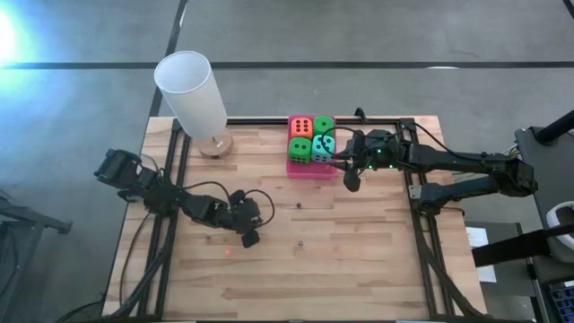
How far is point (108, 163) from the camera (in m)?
0.673
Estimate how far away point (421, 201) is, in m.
0.918
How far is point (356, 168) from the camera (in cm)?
84.3
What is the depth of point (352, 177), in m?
0.809
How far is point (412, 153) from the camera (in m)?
0.746
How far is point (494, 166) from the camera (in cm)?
66.9
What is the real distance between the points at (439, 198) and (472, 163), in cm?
21.7
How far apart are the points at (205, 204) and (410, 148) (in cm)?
57.7
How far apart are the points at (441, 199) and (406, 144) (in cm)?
24.4
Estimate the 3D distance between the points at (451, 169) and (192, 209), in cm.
68.5
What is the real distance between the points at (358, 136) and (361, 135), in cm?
1.5
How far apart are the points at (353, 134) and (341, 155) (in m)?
0.077
